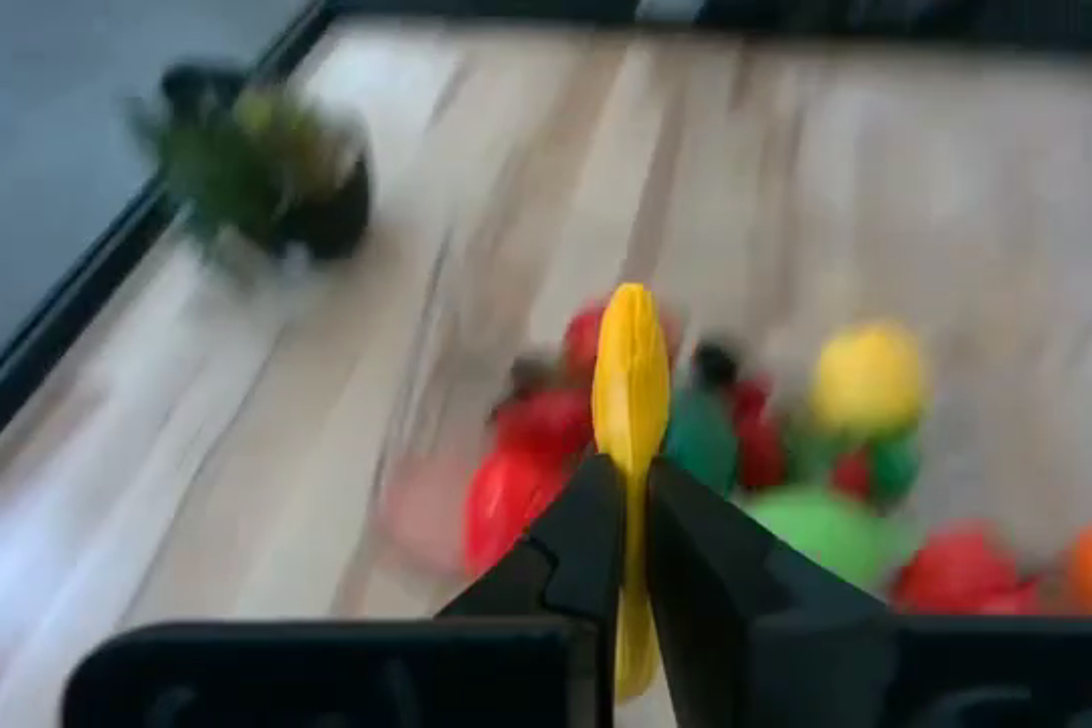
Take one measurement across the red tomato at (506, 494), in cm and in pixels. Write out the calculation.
Physical size ≈ 4.6 cm
Edge pixels: (463, 544), (537, 458)
Size in the image = √((537 - 463)² + (544 - 458)²) = 113 px
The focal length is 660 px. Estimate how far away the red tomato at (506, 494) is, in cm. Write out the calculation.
Distance = focal length · physical size / size in the image = 660 · 4.6 / 113 = 26.9 cm
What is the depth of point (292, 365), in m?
0.373
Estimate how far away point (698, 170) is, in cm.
43.3
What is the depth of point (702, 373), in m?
0.329
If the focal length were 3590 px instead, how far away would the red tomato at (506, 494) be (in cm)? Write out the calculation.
Distance = focal length · physical size / size in the image = 3590 · 4.6 / 113 = 146.1 cm
